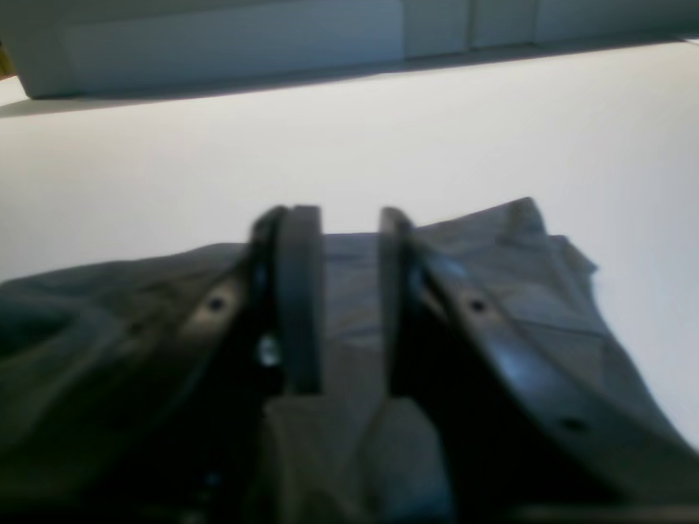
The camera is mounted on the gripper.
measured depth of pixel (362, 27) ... 0.68m
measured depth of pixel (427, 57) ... 0.71m
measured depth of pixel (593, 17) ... 0.67m
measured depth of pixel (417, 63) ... 0.69m
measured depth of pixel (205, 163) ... 0.46m
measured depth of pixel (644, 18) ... 0.67m
